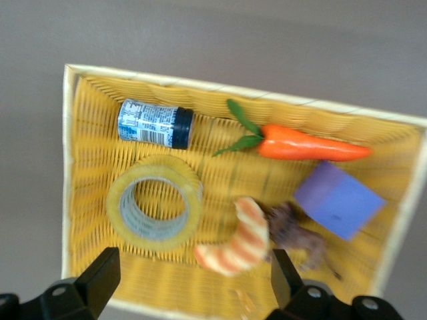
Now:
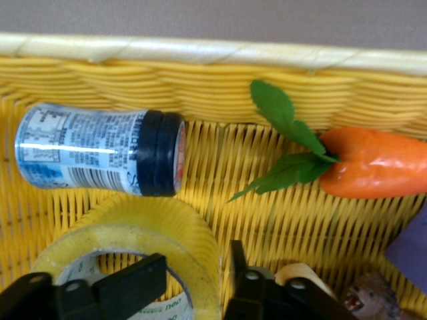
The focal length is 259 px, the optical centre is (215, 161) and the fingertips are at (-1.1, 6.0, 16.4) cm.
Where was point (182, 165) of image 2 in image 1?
[191, 135]
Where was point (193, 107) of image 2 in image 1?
[199, 107]
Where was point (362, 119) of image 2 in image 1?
[278, 121]
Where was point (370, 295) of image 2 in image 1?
[282, 212]
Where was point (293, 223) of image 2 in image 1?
[246, 174]
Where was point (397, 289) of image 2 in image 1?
[298, 215]
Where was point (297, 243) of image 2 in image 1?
[248, 187]
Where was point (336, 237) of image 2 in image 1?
[270, 185]
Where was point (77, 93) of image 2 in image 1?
[143, 95]
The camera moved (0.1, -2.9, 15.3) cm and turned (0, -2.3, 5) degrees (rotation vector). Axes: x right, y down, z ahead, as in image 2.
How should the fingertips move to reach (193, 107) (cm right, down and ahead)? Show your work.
In image 1: (199, 107)
Lens distortion: small
With the camera's turn undone = (199, 107) rotated by (0, 2.3, -5) degrees = (205, 108)
Parallax in x = 205 − 193 = 12 px
Pixels from centre = 205 − 215 = -10 px
Depth = (focal length × move right − pixels from centre × move ahead) ÷ parallax = (259 × 0.1 − (-10) × 15.3) ÷ 12 = (25.9 − (-153)) ÷ 12 = 178.9 ÷ 12 = 14.9 cm
Right of the camera = (x − centre x) × depth ÷ focal length = (193 − 215) × 14.9 ÷ 259 = -1.3 cm
Down from the camera = (y − centre y) × depth ÷ focal length = (107 − 161) × 14.9 ÷ 259 = -3.1 cm
Offset = (right, down, depth) − fingertips = (-1.3, -3.1, 14.9) − (-1.1, 6.0, 16.4) = (-0.2, -9.1, -1.5) cm
Between the fingers? no
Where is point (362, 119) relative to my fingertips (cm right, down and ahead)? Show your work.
In image 1: (278, 121)
Lens distortion: small
With the camera's turn undone = (278, 121) rotated by (0, 2.3, -5) degrees = (285, 115)
Parallax in x = 285 − 362 = -77 px
Pixels from centre = 285 − 215 = 70 px
Depth = (focal length × move right − pixels from centre × move ahead) ÷ parallax = (259 × 0.1 − 70 × 15.3) ÷ (-77) = (25.9 − 1071) ÷ (-77) = -1045.1 ÷ (-77) = 13.6 cm
Right of the camera = (x − centre x) × depth ÷ focal length = (362 − 215) × 13.6 ÷ 259 = 7.7 cm
Down from the camera = (y − centre y) × depth ÷ focal length = (119 − 161) × 13.6 ÷ 259 = -2.2 cm
Offset = (right, down, depth) − fingertips = (7.7, -2.2, 13.6) − (-1.1, 6.0, 16.4) = (8.8, -8.2, -2.8) cm
Between the fingers? no
